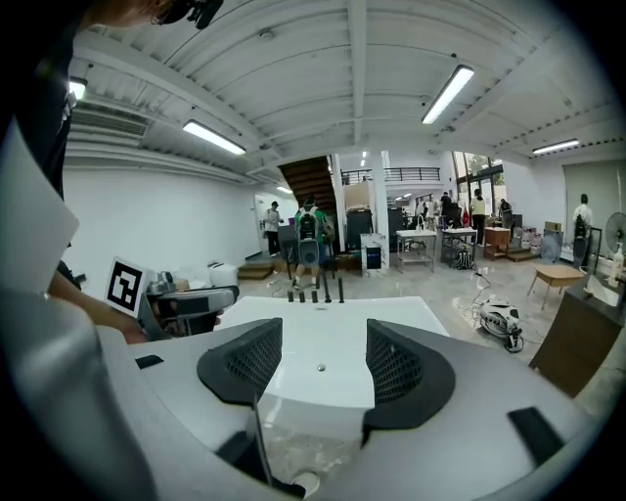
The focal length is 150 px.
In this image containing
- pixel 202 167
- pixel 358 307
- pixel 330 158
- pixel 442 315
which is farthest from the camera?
pixel 330 158

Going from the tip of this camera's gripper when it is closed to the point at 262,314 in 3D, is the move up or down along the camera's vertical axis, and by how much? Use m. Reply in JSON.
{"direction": "down", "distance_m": 0.452}

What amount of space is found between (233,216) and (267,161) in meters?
1.724

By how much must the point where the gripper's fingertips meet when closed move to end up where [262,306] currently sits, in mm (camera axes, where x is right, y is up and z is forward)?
(-468, -414, 1015)

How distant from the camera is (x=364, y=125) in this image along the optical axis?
224.6 centimetres

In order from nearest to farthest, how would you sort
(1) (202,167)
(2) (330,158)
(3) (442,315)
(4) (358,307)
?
1. (4) (358,307)
2. (3) (442,315)
3. (1) (202,167)
4. (2) (330,158)

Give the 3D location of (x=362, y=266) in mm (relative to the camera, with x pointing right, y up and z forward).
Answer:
(802, -323, 2772)

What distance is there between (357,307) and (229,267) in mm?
2850

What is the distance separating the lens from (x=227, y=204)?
3440mm

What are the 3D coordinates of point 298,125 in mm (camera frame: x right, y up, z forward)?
(-385, 2186, 2139)

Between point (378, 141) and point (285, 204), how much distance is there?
393.2cm

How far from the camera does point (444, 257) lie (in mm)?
2873

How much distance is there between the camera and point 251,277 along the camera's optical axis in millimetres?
3309

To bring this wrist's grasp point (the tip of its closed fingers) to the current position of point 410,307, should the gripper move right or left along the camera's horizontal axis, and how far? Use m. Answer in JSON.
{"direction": "right", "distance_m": 0.607}

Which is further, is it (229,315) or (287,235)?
(287,235)

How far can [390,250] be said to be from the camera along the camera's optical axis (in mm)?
3307

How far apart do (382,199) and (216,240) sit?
384.4 cm

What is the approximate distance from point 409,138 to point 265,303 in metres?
3.955

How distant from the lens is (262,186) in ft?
15.932

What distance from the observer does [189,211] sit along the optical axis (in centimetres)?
238.5

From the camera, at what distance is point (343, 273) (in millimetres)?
3110

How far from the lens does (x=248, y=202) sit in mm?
4315

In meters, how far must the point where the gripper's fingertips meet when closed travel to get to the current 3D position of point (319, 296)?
2.276

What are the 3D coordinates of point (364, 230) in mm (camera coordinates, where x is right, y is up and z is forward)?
(998, 444, 3285)

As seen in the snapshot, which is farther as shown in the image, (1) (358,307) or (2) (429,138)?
(2) (429,138)

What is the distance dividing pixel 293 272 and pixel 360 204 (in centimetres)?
284.6

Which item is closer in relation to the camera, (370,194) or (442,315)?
(442,315)
